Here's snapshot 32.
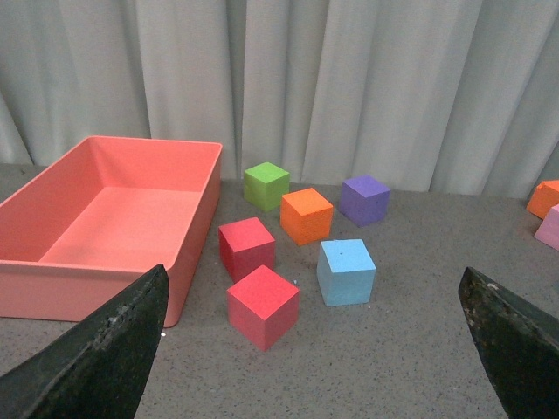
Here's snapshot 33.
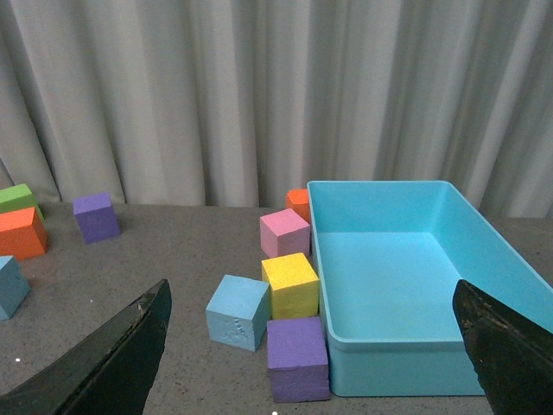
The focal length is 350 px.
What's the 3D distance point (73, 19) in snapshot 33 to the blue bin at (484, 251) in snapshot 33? 709 mm
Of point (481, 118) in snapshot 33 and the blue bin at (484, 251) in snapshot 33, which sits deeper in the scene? point (481, 118) in snapshot 33
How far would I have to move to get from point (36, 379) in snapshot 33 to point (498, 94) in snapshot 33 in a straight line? 720 mm
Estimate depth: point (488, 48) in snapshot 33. 583 mm
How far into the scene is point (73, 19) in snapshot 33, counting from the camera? 546 mm
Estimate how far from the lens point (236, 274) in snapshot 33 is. 525 mm
